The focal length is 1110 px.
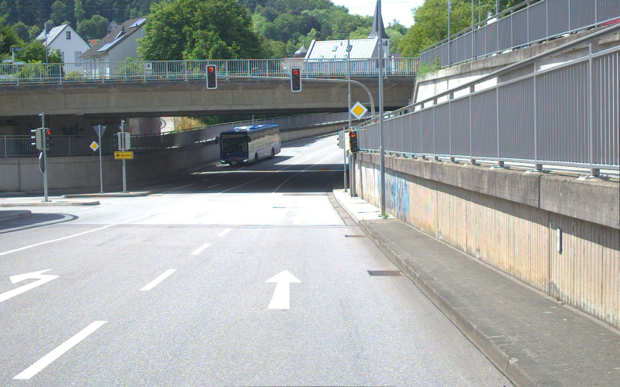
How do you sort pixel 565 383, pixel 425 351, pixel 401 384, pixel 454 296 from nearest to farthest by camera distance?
pixel 565 383
pixel 401 384
pixel 425 351
pixel 454 296

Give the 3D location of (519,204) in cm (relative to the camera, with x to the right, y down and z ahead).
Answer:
(264, 18, 1385)

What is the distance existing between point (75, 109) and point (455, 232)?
49229mm

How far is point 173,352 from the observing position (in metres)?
9.16

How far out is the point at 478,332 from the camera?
9851mm

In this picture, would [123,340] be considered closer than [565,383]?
No

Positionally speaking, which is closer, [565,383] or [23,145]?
[565,383]

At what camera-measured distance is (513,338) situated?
9094 mm

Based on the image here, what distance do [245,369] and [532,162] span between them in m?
5.93

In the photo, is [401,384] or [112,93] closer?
[401,384]

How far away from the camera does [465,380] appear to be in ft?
26.2

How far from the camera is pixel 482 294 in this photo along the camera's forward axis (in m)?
12.2

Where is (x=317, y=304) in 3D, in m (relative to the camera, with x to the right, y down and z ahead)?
(0.11, 1.30, 12.58)

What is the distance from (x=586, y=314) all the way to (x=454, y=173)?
8931mm

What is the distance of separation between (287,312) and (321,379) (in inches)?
151

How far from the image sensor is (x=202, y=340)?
985 centimetres

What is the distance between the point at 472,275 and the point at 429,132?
36.6 feet

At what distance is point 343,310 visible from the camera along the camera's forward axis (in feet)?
39.3

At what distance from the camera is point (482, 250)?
1697 cm

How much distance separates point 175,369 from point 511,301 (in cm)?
436

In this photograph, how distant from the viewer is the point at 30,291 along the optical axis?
45.0ft

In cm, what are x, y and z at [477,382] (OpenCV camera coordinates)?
(120, 137, 788)

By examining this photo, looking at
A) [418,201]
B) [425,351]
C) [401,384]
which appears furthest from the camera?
[418,201]
